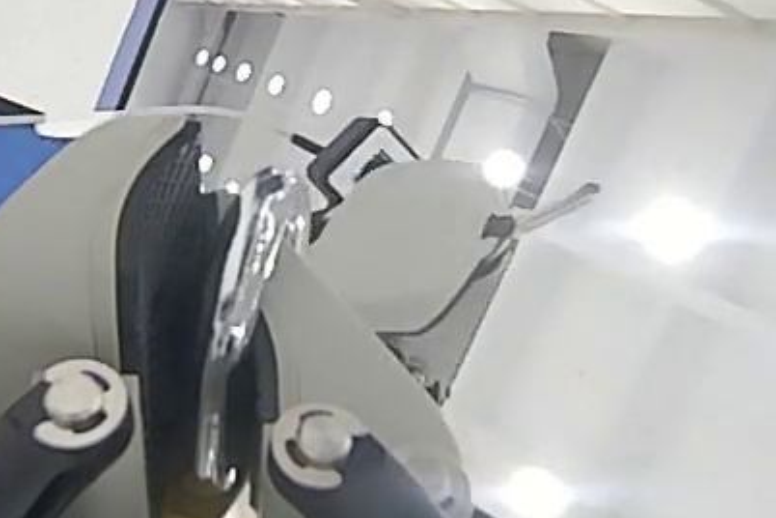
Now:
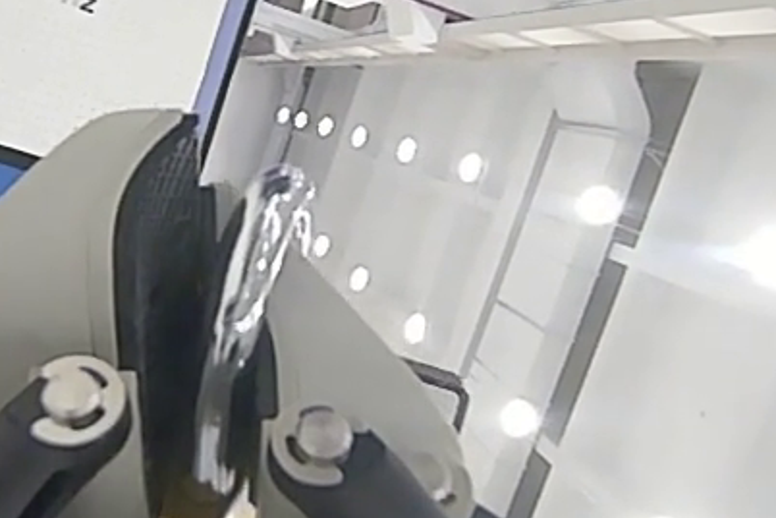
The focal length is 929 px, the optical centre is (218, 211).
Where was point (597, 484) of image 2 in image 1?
[479, 435]
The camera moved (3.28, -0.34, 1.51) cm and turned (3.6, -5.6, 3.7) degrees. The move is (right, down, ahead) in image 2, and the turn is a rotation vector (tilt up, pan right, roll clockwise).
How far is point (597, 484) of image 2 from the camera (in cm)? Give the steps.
In image 1: (479, 435)
Lens distortion: small
With the camera's turn undone = (479, 435) rotated by (-3.6, 5.6, -3.7) degrees = (602, 485)
Disparity in x = 602 - 597 = 5 px, too small to triangulate
Estimated depth ≈ 816.7 cm
